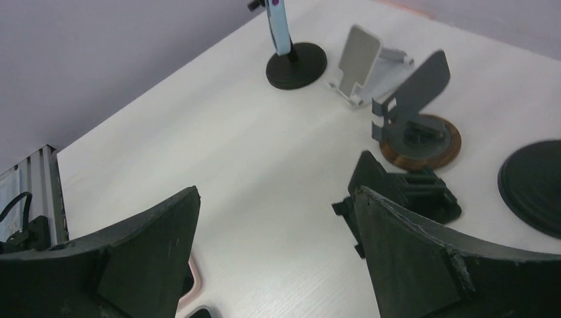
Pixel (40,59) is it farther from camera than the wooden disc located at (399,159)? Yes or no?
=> yes
